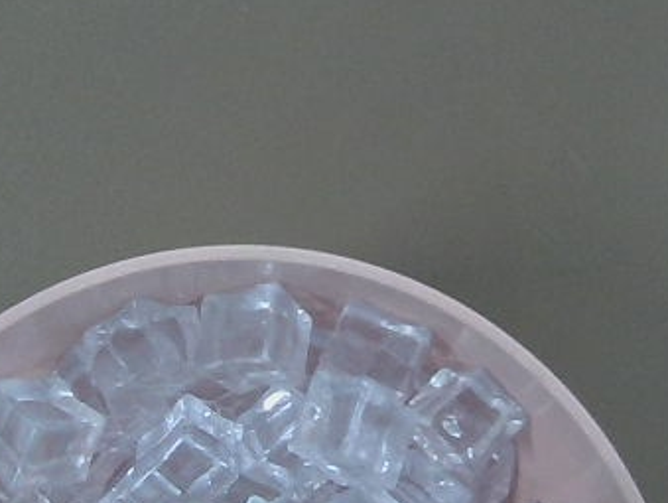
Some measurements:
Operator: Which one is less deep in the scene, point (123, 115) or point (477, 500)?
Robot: point (477, 500)
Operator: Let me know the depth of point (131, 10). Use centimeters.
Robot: 30.9
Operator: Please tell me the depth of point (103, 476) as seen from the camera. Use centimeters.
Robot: 24.1
